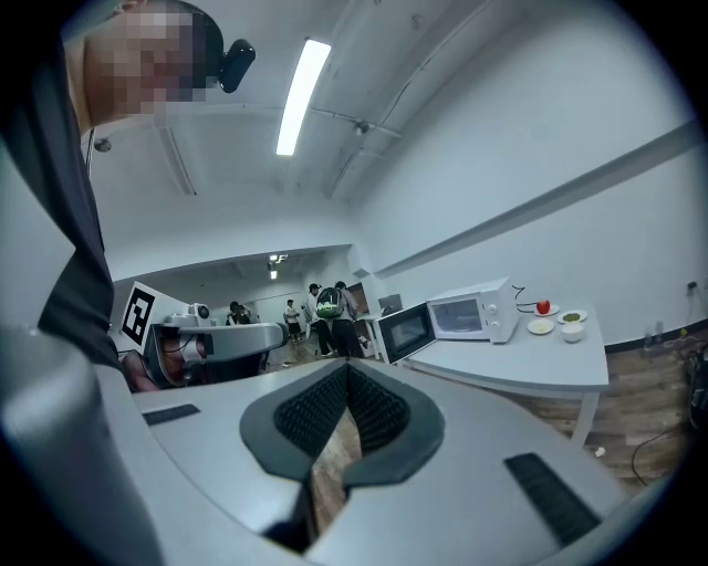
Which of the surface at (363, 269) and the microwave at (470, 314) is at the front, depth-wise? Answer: microwave at (470, 314)
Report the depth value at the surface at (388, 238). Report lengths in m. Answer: 2.588
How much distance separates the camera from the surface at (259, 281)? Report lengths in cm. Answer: 513.9
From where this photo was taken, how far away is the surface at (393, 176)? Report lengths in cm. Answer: 218.5
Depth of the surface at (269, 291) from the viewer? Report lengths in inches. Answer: 204.2
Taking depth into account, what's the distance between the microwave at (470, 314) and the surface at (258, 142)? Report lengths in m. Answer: 3.050
